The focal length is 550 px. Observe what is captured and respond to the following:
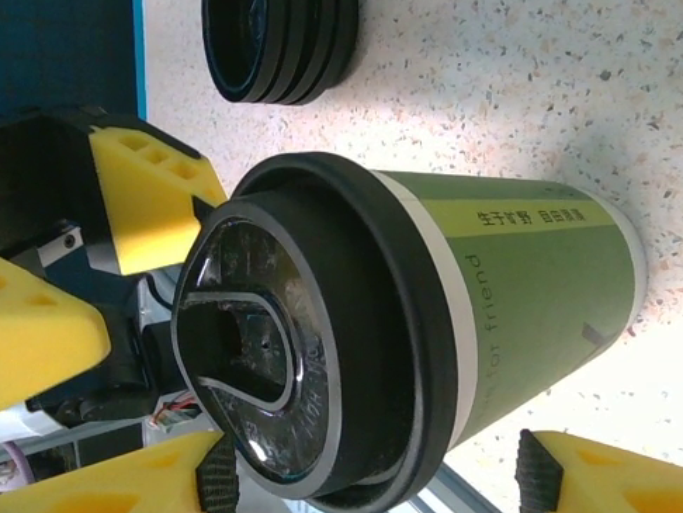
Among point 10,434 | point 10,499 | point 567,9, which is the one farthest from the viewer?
point 10,434

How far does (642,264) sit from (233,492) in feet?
0.47

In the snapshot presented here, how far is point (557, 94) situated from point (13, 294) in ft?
0.59

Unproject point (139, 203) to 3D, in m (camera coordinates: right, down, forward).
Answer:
(-0.073, -0.019, 0.202)

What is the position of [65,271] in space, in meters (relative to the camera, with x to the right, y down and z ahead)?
(-0.353, 0.020, 0.718)

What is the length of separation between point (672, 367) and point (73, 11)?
696 millimetres

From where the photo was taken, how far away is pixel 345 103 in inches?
12.07

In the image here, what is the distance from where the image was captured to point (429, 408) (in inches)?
4.02

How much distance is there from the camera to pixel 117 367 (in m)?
0.42

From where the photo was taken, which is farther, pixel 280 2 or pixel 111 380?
pixel 111 380

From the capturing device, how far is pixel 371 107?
287mm

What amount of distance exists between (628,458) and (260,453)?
8.5 centimetres

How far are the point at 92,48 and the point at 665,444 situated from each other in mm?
699

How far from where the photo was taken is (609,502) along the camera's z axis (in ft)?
0.21

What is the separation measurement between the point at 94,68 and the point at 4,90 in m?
0.10

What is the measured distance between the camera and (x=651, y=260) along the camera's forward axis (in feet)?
0.57

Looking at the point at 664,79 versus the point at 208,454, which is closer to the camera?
the point at 208,454

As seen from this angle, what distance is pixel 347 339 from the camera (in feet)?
0.33

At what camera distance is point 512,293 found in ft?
0.40

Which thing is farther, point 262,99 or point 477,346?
point 262,99

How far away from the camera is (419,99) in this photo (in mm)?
256

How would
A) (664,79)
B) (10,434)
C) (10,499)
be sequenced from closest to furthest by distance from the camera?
(10,499) → (664,79) → (10,434)

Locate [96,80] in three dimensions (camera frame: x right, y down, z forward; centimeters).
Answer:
(-29.5, -21.2, 67.1)
